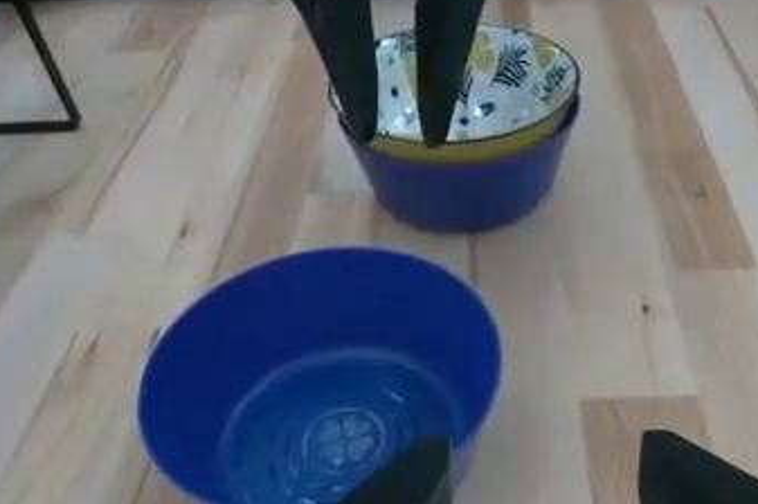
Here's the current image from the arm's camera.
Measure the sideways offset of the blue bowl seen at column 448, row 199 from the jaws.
left by 2.9 centimetres
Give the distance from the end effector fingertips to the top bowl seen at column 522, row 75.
32.2 centimetres
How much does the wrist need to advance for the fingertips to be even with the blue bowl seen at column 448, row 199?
24.5 centimetres
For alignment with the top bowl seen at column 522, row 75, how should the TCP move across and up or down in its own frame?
right by 0.8 centimetres, up by 5.7 centimetres
